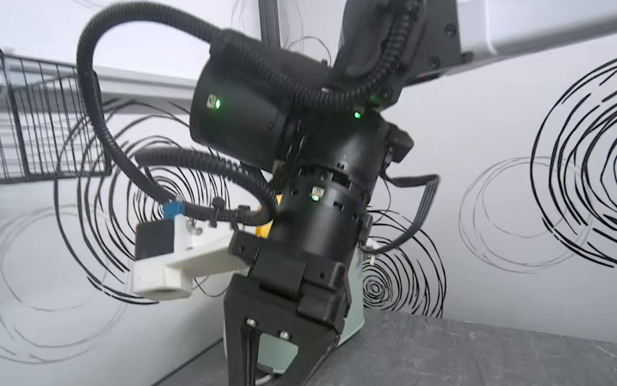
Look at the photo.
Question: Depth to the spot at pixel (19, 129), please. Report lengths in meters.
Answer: 0.461 m.

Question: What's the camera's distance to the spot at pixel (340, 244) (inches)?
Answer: 8.7 in.

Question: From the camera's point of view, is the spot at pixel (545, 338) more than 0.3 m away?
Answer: Yes.

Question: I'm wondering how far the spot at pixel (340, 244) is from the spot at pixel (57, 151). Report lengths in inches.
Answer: 17.5 in.

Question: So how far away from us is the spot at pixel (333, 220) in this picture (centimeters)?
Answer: 22.2 cm.

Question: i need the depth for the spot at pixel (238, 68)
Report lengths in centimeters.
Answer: 23.4 cm.

